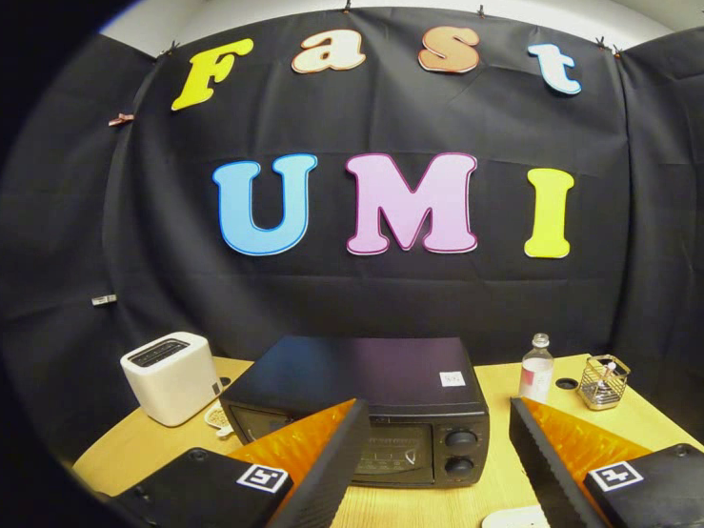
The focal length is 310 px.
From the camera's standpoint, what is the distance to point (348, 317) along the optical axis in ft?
2.884

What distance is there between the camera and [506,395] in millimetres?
570

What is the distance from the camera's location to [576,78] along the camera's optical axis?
0.722m

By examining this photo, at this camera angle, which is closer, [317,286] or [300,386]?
[300,386]

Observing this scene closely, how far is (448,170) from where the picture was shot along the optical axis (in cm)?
81.0

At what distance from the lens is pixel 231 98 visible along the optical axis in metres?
0.867

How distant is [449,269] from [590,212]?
52.7 centimetres

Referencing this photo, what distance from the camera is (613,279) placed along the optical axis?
781 millimetres

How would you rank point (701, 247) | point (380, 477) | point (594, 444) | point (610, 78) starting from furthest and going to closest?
1. point (610, 78)
2. point (701, 247)
3. point (380, 477)
4. point (594, 444)

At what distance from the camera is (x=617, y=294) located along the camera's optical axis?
0.783m

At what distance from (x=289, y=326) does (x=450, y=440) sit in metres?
0.687

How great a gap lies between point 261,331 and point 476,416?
2.488ft

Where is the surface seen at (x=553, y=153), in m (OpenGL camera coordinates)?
(0.598, 0.413, -0.771)

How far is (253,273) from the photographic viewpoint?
0.899 metres

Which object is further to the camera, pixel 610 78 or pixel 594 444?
pixel 610 78

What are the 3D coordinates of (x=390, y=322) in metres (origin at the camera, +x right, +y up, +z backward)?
(0.104, -0.190, -0.866)

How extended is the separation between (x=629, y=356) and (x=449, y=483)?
0.978 metres

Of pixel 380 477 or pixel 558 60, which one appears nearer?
pixel 380 477

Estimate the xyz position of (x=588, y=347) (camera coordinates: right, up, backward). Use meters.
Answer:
(0.790, -0.335, -0.808)

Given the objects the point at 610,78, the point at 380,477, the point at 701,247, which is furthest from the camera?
the point at 610,78

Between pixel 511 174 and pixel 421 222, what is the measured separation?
12.53 inches

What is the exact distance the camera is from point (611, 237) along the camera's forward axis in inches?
30.31

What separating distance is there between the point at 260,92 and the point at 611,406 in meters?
1.353
